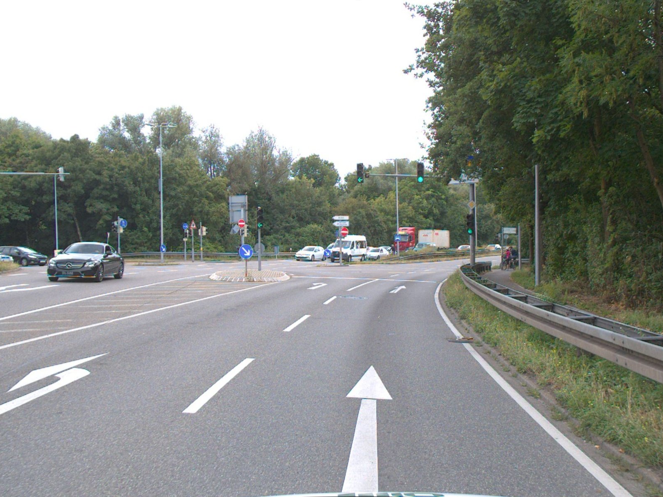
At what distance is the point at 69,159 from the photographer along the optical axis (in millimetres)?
73785

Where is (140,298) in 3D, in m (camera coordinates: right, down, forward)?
(-5.48, 1.37, 19.40)

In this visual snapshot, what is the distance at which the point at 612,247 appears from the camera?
59.6 ft

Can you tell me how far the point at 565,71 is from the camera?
11.8 meters

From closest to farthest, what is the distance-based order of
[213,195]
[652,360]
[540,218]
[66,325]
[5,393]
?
[652,360]
[5,393]
[66,325]
[540,218]
[213,195]

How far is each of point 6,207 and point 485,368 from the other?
71775 mm

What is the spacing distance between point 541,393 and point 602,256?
1208 centimetres

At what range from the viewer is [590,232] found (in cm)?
1936

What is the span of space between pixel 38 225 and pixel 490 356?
7723 cm

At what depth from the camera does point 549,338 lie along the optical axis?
968cm

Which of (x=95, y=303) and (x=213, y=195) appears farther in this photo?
(x=213, y=195)

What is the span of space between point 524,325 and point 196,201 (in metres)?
71.7

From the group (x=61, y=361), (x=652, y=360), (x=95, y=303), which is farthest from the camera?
(x=95, y=303)

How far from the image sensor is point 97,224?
245 feet

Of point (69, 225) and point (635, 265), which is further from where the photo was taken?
point (69, 225)

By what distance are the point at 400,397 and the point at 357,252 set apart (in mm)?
61747

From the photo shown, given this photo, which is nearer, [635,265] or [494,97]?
[494,97]

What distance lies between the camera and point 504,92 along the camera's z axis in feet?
45.3

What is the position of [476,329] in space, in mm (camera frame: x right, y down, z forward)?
(2815, 1488, 12904)

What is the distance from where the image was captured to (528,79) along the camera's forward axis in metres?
13.7

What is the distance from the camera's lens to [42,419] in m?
5.70

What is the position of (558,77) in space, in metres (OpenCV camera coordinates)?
(4.57, -3.28, 13.29)

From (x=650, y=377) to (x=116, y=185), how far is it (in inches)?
2812
